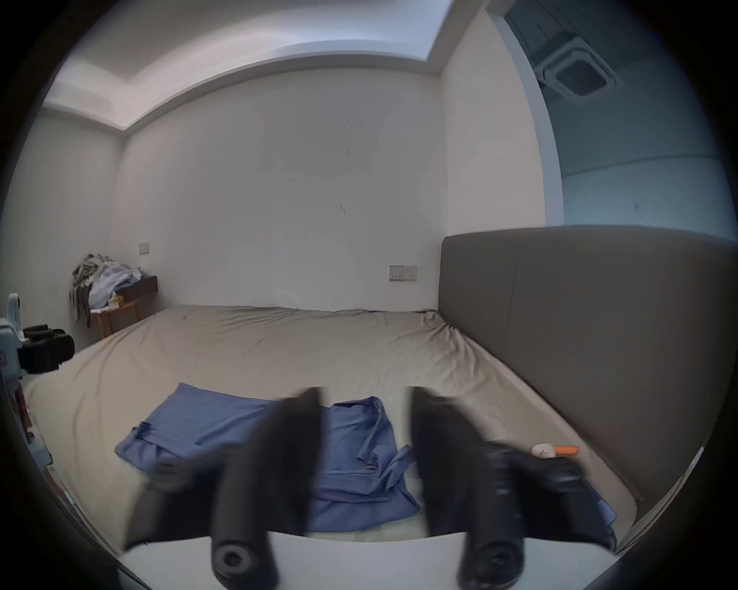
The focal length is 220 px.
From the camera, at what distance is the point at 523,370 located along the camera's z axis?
1.863ft

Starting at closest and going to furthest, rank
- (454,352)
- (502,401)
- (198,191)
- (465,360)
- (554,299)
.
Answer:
1. (554,299)
2. (502,401)
3. (465,360)
4. (454,352)
5. (198,191)

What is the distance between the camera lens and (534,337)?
53.3 centimetres

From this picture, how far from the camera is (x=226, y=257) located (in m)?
1.30

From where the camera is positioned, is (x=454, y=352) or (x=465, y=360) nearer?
(x=465, y=360)

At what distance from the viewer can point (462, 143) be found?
1.00 m

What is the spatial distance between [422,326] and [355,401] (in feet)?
2.36

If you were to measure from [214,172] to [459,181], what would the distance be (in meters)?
1.68

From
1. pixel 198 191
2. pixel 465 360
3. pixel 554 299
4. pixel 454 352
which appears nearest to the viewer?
pixel 554 299

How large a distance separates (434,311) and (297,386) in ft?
3.56

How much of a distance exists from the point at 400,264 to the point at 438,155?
81.0 cm

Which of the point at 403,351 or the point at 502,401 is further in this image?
the point at 403,351

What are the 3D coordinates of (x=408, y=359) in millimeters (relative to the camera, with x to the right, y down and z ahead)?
(148, 242, 794)

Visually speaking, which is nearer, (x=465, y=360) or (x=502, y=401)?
(x=502, y=401)

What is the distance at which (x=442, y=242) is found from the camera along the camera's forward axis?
1.34 meters

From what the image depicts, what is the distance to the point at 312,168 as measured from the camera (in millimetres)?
1221

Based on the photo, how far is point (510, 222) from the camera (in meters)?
0.73

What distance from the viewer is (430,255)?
137.3 cm

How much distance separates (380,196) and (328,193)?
32.8cm

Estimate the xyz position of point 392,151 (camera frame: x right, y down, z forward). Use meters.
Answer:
(0.153, -0.947, 1.222)

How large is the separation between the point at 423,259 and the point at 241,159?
1.46 m

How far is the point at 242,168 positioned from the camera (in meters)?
1.18

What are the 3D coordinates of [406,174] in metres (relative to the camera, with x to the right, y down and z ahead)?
(0.238, -0.787, 1.260)
